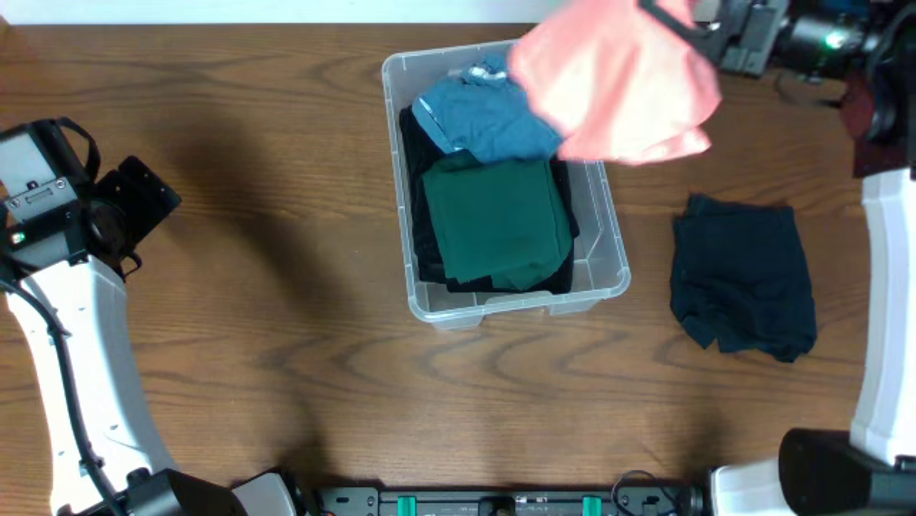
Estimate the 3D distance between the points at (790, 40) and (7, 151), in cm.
59.2
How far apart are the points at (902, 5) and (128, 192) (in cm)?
66.4
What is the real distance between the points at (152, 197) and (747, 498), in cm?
65.5
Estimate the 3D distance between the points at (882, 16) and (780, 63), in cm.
6.5
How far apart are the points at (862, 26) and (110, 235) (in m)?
0.57
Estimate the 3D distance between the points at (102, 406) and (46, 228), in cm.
15.2
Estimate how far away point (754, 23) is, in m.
0.47
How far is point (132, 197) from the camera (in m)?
0.66
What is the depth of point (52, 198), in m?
0.53
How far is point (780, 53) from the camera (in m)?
0.46
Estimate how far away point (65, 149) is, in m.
0.55
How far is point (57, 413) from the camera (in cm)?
41.7
